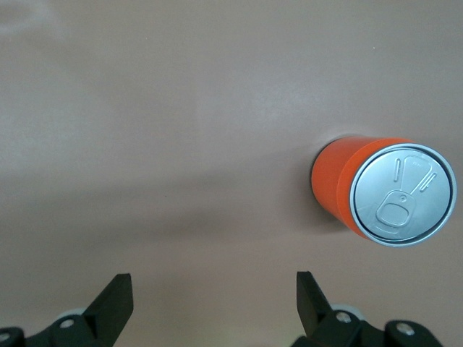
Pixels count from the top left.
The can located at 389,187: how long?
I'd guess 0.254 m.
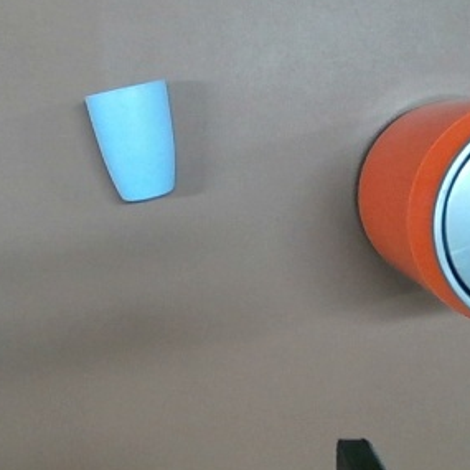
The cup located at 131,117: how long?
I'd guess 0.109 m.
